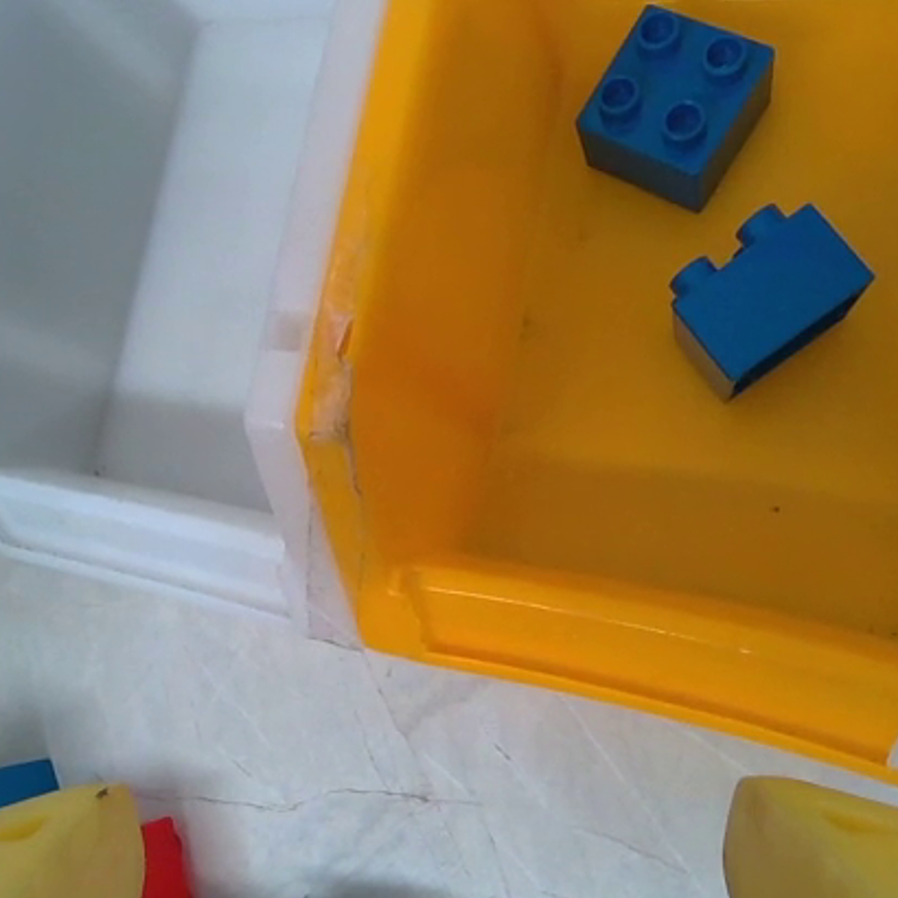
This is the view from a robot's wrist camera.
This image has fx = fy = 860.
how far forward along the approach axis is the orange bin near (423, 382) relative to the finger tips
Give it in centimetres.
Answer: about 8.9cm
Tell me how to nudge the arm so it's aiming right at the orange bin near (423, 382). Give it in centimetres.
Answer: left by 0.1cm, up by 2.1cm
